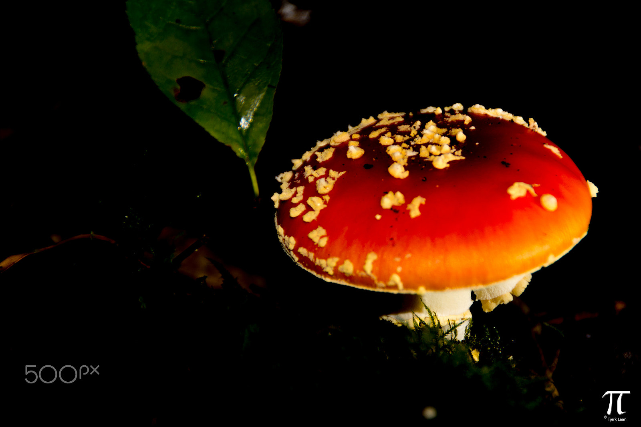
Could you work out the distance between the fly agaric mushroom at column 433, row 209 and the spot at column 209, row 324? Around 100 millimeters.
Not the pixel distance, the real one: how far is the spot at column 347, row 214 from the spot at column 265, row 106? Around 64 millimeters.
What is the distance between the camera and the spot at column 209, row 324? Around 156 millimeters.
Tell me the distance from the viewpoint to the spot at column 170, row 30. Around 134 millimeters.
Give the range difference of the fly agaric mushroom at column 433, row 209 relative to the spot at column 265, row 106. Around -41 millimeters.
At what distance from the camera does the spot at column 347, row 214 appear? Around 124 millimeters.
